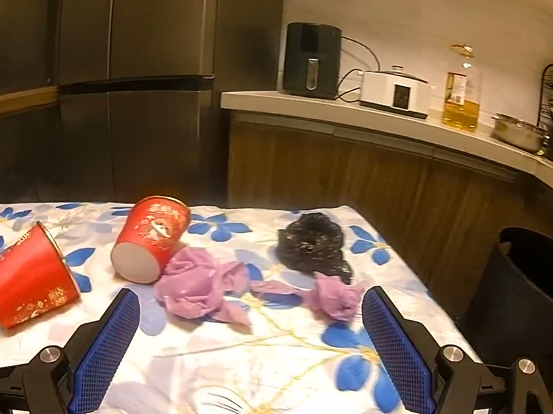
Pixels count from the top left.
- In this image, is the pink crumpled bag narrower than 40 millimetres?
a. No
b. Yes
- a.
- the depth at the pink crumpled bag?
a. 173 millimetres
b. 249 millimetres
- b.
